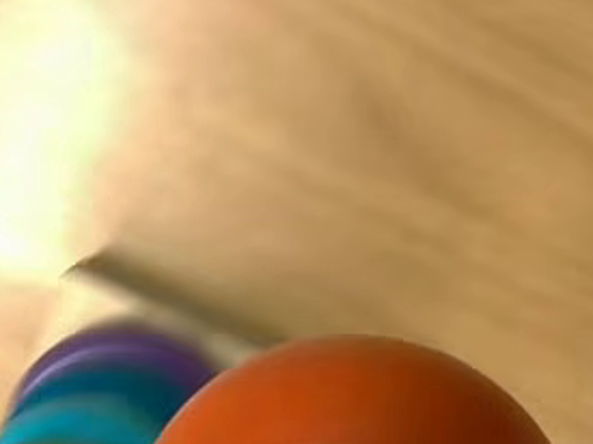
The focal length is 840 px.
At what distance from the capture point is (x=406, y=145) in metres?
0.27

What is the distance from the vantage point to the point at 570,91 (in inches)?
10.29

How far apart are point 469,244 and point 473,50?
2.51 inches

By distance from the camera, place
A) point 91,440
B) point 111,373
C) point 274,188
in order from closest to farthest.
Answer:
point 91,440, point 111,373, point 274,188

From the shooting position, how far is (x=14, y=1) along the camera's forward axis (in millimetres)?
275

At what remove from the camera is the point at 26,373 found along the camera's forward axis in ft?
0.92

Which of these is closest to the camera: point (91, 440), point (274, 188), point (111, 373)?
point (91, 440)

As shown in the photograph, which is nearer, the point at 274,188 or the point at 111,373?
the point at 111,373

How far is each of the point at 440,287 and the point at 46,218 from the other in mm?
137

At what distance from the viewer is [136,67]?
0.28m

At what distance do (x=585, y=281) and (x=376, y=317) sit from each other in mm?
72

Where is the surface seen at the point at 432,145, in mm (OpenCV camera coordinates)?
(44, -25, 271)

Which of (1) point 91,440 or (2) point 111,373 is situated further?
(2) point 111,373

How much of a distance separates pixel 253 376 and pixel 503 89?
207 mm

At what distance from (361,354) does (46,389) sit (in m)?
0.20

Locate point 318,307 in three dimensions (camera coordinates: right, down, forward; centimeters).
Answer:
(0.8, 2.9, 28.9)

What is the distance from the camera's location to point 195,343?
0.934 ft

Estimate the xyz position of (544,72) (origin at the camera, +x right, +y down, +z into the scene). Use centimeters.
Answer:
(7.8, -4.7, 26.1)

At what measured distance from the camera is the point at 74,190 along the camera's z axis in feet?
0.95

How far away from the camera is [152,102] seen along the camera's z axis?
0.913ft

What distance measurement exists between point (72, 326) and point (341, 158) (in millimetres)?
106

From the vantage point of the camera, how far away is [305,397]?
72 mm
